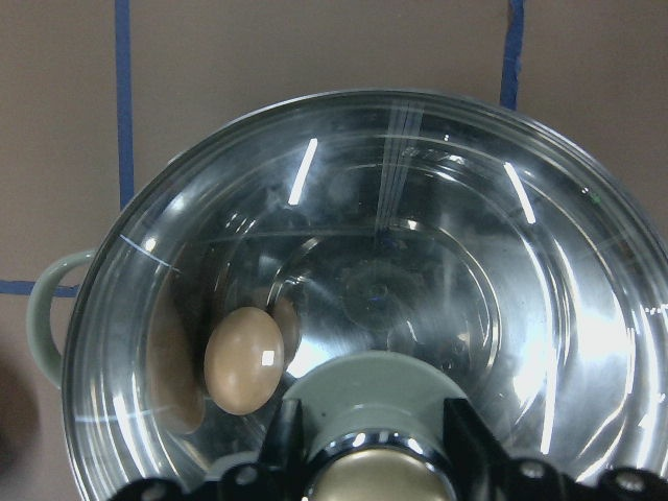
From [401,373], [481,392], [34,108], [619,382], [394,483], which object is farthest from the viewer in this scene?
[34,108]

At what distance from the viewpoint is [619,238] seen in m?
0.182

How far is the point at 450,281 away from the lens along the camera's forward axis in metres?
0.276

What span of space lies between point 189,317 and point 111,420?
57mm

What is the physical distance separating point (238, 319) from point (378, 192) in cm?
10.0

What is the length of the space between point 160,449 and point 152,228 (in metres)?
0.101

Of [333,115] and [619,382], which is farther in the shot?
[619,382]

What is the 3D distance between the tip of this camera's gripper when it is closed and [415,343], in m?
0.128

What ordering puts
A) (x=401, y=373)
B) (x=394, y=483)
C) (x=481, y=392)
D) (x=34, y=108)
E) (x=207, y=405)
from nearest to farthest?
1. (x=394, y=483)
2. (x=401, y=373)
3. (x=207, y=405)
4. (x=481, y=392)
5. (x=34, y=108)

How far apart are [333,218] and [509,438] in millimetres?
155

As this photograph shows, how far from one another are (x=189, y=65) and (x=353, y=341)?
0.202 m

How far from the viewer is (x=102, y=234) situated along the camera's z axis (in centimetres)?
33.2

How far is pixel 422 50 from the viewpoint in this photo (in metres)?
0.294

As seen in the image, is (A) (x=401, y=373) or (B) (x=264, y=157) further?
(B) (x=264, y=157)

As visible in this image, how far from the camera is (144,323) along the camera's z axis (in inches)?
8.17

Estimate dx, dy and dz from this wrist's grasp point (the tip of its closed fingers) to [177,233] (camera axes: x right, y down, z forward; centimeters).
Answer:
(-7.6, -6.5, 3.8)

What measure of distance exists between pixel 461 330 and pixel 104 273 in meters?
0.191

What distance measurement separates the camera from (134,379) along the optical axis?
209 millimetres

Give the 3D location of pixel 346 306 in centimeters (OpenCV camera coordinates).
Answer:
(0.6, 3.3, 28.4)

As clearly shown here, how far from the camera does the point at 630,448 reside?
20.2 cm

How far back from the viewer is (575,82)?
28.8 centimetres

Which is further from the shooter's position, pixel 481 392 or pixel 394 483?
pixel 481 392

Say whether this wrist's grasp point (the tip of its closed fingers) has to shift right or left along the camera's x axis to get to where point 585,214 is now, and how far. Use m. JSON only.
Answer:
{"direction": "right", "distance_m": 0.085}

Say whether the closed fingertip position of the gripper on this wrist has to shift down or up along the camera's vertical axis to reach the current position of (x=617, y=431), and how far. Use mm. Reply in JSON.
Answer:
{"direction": "down", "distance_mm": 21}

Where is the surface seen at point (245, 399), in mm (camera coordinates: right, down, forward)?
(-47, 78, 254)

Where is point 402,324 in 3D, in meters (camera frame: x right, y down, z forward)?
(0.039, 0.043, 0.283)

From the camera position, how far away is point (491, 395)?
27.9 cm
